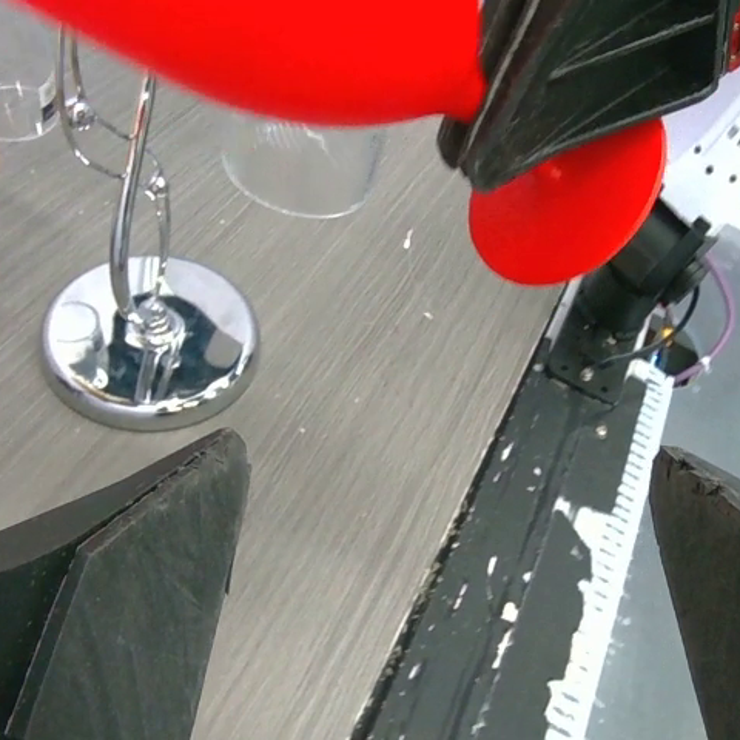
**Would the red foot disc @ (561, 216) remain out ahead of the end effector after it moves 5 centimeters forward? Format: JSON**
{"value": true}

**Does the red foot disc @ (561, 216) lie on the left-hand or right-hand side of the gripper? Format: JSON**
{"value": "right"}

